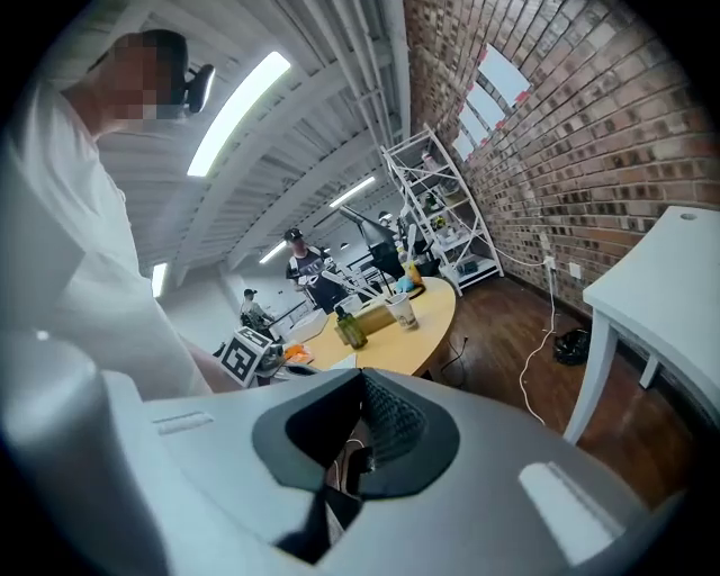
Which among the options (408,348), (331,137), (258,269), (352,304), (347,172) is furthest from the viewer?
(258,269)

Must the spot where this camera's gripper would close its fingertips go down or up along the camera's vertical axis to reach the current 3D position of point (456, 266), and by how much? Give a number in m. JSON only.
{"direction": "up", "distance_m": 0.296}

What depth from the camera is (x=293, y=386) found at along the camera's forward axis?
0.247 feet

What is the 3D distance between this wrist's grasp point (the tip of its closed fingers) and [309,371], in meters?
0.222

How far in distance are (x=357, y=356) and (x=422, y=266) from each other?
5.891 feet

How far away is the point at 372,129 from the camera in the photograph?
202.7 centimetres

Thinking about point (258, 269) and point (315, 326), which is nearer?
point (315, 326)

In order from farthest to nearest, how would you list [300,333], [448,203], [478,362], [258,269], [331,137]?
[258,269] > [331,137] > [448,203] > [478,362] > [300,333]

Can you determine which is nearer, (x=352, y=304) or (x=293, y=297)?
(x=352, y=304)

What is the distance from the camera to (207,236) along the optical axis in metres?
2.764

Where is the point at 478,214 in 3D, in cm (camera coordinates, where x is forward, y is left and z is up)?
(159.8, -131.9, 80.5)

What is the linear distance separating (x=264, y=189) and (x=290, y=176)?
0.561 m

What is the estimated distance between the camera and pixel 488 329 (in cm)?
118.7

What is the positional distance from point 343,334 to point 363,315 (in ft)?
0.319

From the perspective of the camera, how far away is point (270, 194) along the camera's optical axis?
116.52 inches

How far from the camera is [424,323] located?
1.559ft

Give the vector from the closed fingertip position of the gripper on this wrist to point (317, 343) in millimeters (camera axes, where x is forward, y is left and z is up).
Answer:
(672, 201, -225)

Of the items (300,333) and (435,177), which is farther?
(435,177)

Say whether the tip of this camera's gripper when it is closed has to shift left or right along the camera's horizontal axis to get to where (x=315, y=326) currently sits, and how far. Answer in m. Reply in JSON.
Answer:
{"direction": "left", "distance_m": 0.244}

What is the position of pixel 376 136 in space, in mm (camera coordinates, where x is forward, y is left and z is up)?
(2277, -252, 2483)

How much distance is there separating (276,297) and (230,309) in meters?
1.332

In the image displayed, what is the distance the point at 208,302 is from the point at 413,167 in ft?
17.389

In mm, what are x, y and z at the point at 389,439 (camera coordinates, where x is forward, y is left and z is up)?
(73, -16, -83)

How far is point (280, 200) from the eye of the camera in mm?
3269

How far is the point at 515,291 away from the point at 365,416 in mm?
1979

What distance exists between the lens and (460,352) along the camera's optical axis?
115.5 centimetres

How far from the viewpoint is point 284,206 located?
3.318 meters
